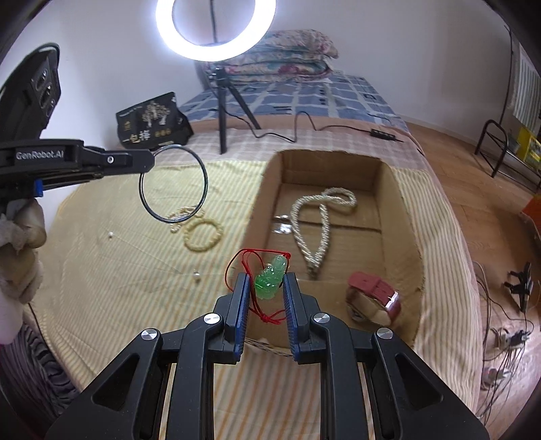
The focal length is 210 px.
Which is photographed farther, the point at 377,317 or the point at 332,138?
the point at 332,138

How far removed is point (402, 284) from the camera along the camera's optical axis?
179 mm

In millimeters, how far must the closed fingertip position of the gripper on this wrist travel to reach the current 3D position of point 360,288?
87

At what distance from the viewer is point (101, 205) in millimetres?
374

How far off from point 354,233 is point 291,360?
0.174m

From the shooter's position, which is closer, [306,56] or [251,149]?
[251,149]

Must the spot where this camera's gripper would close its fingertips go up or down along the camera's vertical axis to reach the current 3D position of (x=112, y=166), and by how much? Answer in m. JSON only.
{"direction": "up", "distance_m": 0.078}

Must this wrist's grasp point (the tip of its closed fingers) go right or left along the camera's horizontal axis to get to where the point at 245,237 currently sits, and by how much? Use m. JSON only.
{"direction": "left", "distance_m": 0.021}

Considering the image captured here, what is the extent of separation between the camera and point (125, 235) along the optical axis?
306 millimetres

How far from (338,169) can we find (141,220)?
34.3 centimetres

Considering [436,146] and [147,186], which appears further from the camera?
[436,146]

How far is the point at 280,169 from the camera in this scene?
31.1cm

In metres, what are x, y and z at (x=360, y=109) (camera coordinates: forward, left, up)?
(0.614, -0.343, 0.420)

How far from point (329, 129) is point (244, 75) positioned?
806 mm

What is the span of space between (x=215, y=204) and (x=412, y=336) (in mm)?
313

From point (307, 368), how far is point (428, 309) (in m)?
0.161

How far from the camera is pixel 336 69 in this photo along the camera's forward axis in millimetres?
1144

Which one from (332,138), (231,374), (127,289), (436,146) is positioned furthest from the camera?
(436,146)

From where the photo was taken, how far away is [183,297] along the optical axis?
230 millimetres

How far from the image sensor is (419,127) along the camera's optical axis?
3.935 feet

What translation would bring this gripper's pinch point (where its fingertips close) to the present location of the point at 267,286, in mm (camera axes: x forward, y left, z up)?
(-11, 0, 1)

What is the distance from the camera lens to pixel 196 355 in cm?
5.6

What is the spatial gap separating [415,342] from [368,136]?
45.6 cm

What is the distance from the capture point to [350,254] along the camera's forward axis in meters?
0.239

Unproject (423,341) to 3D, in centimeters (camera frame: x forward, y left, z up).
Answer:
(15.7, -17.9, -13.2)

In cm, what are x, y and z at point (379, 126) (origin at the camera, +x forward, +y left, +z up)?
(48.5, -32.7, 28.5)

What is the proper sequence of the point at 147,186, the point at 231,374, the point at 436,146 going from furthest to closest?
the point at 436,146, the point at 147,186, the point at 231,374
